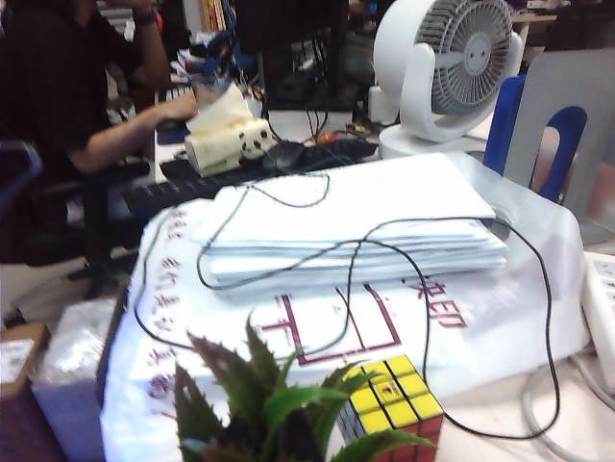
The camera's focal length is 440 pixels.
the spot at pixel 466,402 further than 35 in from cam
No.
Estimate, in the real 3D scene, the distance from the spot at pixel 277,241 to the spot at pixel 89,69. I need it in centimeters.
About 97.5 cm apart.
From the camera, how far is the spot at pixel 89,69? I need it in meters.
Its depth is about 1.142 m.
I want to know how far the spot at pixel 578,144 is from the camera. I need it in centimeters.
Depth: 57.1 cm.
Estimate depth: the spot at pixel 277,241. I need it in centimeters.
The camera is 45.5 cm from the spot at pixel 277,241.
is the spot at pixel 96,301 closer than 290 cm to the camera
Yes.
